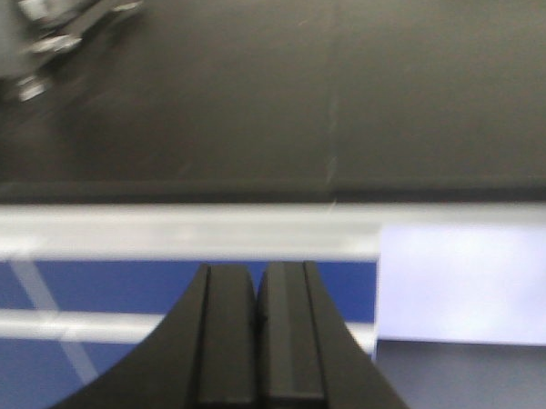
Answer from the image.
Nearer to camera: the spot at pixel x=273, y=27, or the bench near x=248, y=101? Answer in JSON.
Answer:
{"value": "bench near x=248, y=101"}
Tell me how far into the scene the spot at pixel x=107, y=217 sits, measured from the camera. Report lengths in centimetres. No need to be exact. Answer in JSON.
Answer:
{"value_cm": 43}
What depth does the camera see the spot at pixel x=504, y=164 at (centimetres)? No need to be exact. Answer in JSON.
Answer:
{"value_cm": 36}
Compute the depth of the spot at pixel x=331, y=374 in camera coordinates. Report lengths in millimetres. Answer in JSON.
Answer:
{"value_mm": 77}
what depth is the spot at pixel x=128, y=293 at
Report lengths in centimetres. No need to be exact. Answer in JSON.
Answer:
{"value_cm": 52}
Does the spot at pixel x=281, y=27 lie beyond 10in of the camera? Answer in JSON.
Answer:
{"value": true}
